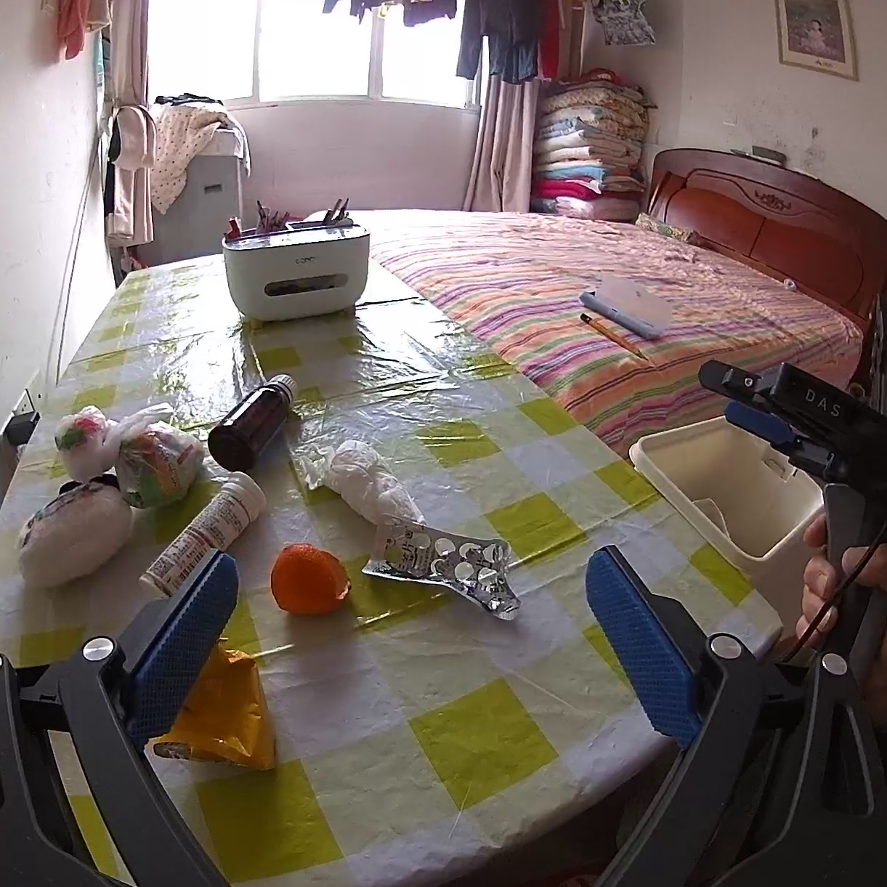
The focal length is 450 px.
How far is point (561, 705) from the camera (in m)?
0.197
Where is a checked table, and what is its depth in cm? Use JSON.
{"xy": [466, 743], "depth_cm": 18.1}
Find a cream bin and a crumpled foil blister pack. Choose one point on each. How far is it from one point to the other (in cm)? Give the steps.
Cream bin: pixel (735, 496), depth ≈ 44.4 cm
Crumpled foil blister pack: pixel (444, 561), depth ≈ 26.0 cm
Offset across the image ≈ 38.2 cm
Depth offset = 44.4 − 26.0 = 18.4 cm
Distance = √(offset across the image² + depth offset²) = √(38.2² + 18.4²) = 42.4 cm
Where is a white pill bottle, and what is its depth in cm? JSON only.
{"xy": [205, 536], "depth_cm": 25.1}
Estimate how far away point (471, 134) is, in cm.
262.6
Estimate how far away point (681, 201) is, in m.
2.018
